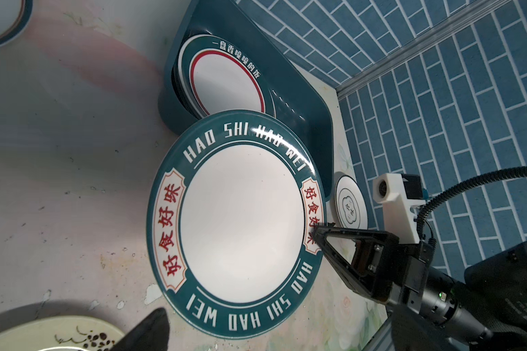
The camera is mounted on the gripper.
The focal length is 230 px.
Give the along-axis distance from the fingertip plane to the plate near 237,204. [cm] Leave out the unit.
11
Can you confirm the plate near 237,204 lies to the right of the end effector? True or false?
false
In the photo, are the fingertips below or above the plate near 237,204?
below
